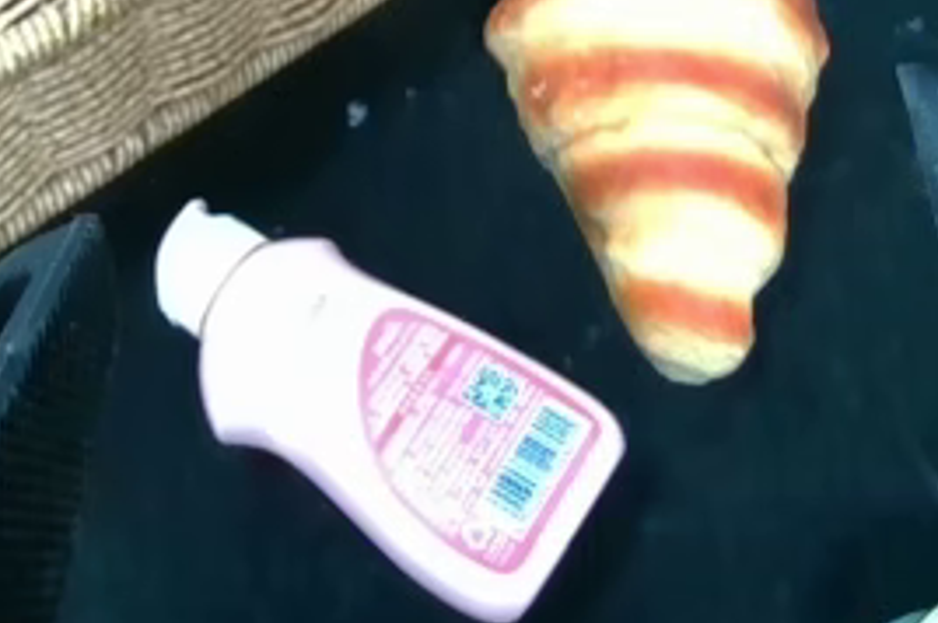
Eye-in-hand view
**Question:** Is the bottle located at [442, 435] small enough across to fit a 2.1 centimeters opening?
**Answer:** No

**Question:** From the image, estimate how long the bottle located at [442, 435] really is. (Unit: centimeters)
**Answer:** 11.0 centimeters

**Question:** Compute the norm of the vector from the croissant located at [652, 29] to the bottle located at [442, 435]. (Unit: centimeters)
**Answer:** 10.7 centimeters

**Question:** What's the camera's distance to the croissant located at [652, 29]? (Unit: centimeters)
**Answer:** 26.5 centimeters

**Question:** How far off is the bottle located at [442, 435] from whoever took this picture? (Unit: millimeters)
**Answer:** 240 millimeters

